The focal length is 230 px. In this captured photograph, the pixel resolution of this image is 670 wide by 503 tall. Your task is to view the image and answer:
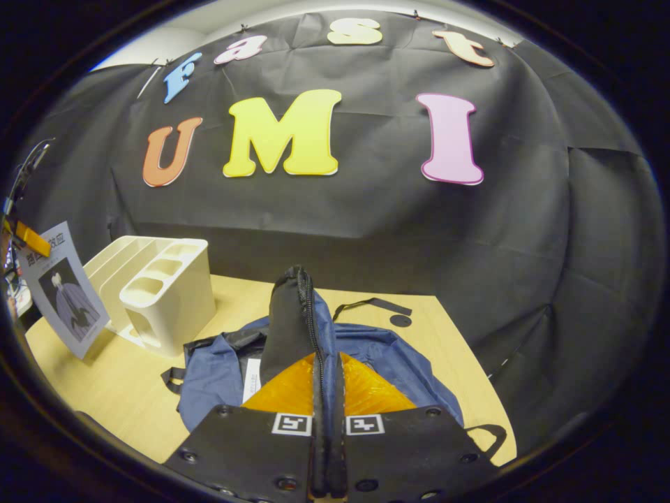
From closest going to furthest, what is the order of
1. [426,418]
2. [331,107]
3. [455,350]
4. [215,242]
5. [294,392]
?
1. [426,418]
2. [294,392]
3. [455,350]
4. [331,107]
5. [215,242]

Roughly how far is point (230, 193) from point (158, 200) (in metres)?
0.360

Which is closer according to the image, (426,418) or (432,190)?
(426,418)

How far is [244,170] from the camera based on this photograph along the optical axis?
23.64 inches

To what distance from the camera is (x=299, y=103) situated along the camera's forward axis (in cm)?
52.3

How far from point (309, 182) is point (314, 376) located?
0.551 metres

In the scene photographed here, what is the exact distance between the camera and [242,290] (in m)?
0.621

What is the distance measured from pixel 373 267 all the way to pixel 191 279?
44.9 cm

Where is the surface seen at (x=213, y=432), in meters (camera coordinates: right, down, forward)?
(-0.040, 0.066, 0.043)

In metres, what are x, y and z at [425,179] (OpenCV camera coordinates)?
(0.218, -0.202, 0.501)

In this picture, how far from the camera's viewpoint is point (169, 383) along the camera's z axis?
0.239m

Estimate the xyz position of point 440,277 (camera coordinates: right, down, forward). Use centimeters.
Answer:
(30.0, 7.7, 59.7)

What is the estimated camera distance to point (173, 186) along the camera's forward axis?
639mm

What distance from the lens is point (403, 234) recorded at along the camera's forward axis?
0.564 m

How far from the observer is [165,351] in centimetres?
29.9

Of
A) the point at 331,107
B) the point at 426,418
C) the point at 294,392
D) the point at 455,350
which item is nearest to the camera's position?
the point at 426,418

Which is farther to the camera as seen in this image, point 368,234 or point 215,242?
point 215,242

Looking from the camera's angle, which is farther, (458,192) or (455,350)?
(458,192)

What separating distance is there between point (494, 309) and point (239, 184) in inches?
34.38

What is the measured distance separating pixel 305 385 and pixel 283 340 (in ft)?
0.231

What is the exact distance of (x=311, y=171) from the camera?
567 mm

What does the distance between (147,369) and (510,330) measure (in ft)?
3.209

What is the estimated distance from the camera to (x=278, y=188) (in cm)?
59.2
